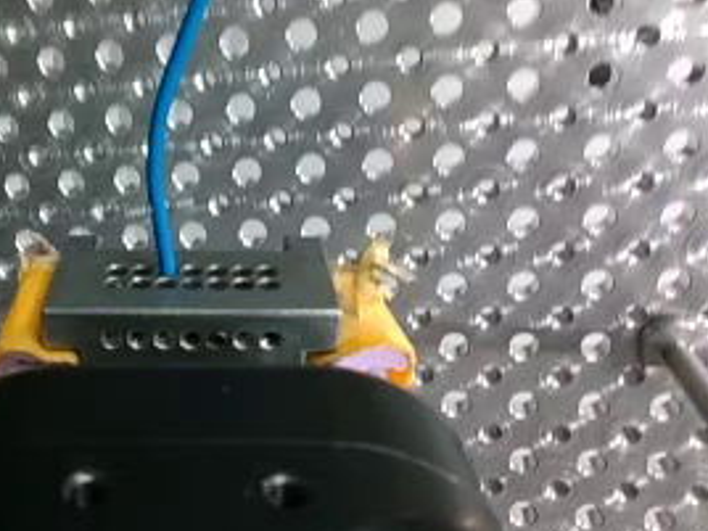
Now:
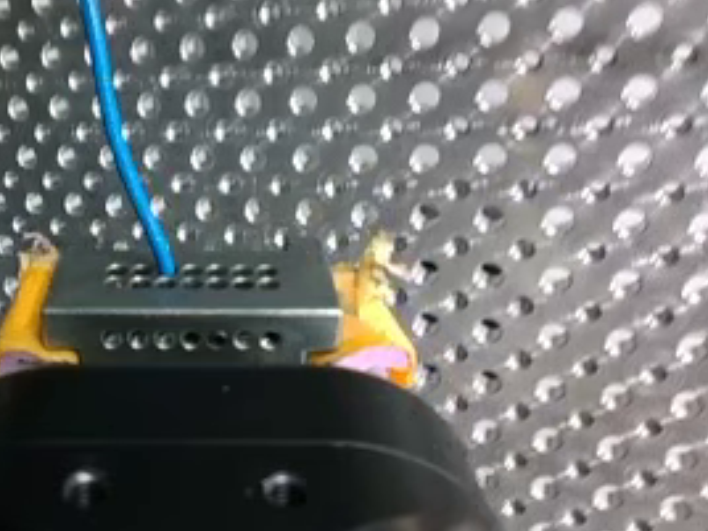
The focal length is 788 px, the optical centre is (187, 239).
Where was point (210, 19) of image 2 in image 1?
out of view
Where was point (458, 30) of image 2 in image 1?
out of view
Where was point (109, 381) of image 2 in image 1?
on the gripper
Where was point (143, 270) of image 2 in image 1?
on the gripper
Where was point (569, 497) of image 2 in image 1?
out of view
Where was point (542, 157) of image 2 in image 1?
hidden
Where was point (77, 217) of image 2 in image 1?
out of view
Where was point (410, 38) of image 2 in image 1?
out of view
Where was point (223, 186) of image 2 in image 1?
out of view
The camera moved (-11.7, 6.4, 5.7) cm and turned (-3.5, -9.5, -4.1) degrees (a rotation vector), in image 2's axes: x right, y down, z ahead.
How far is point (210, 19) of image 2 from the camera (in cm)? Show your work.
Same point in image 1: out of view, so can't triangulate
Estimated depth: about 27.7 cm
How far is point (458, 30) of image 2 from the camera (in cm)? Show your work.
Same point in image 1: out of view, so can't triangulate
Estimated depth: about 24.4 cm
